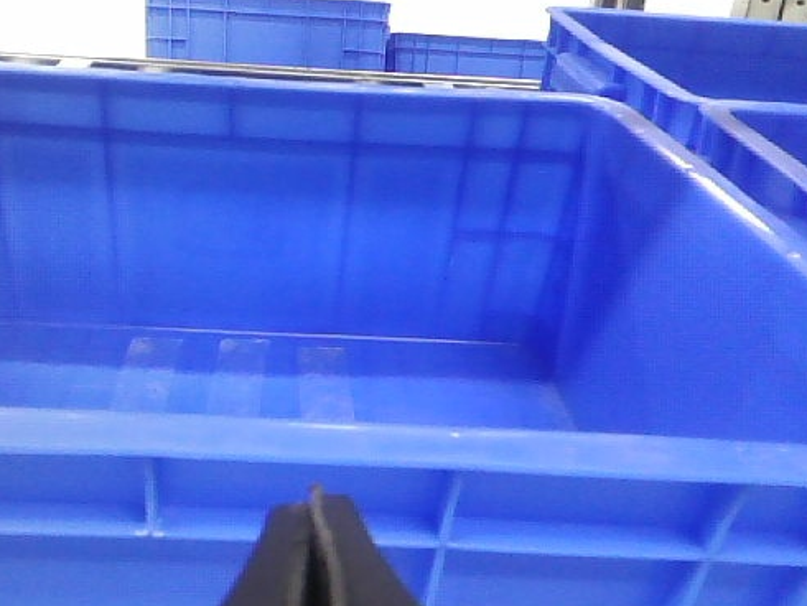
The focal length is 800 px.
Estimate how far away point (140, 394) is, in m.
0.447
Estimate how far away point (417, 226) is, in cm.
46.2
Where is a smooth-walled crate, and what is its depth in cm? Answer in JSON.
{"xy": [193, 25], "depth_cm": 116.4}
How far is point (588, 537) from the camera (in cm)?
18.4
